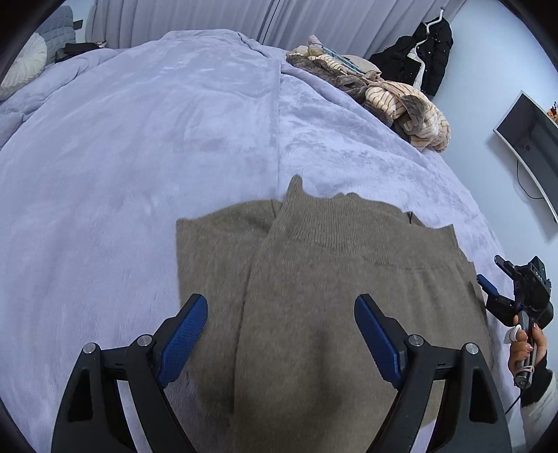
Input: Depth to the brown knit garment at x=314, y=296, please. In centimetres, please.
Output: Approx. 16.9 cm
Input: What distance is the spot at x=275, y=286 from the camera at (centimetres)?
Output: Approx. 16.2 cm
Input: Checking: how far is the lavender blanket at x=139, y=156 from my camera right now (centimetres)?
Output: Approx. 18.7 cm
Input: Depth reading at the spot at x=393, y=340 (centimetres)?
Output: Approx. 7.0 cm
Input: What is the depth value of the spot at x=405, y=209 (centimetres)?
Output: Approx. 30.2 cm
Input: What distance separates the spot at x=344, y=313 from the camera (centimetres)?
Output: Approx. 16.9 cm
Input: From the camera, how far is the spot at x=132, y=233 (centimetres)?
Output: Approx. 15.4 cm
Input: Give me the range from the camera to the spot at x=405, y=111. In centimetres, please.
Output: Approx. 49.3 cm
